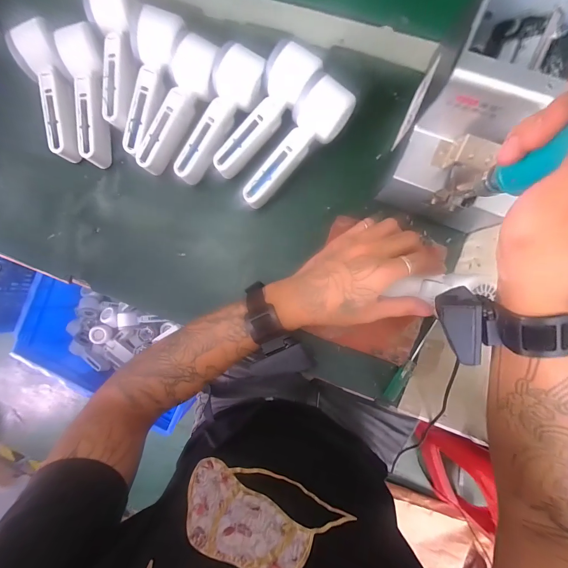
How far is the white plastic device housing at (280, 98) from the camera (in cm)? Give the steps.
Opposite edges: (305, 48), (216, 170)
Real size ≈ 18.3 cm
Size in pixels = √((305 − 216)² + (170 − 48)²) = 151 px
Focal length ≈ 300 px
Depth = focal length × real size / size in pixels = 300 × 18.3 / 151 = 36.4 cm
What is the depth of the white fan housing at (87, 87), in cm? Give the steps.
Opposite edges: (73, 24), (105, 169)
Real size ≈ 19.0 cm
Size in pixels = √((105 − 73)² + (169 − 24)²) = 148 px
Depth = focal length × real size / size in pixels = 300 × 19.0 / 148 = 38.5 cm
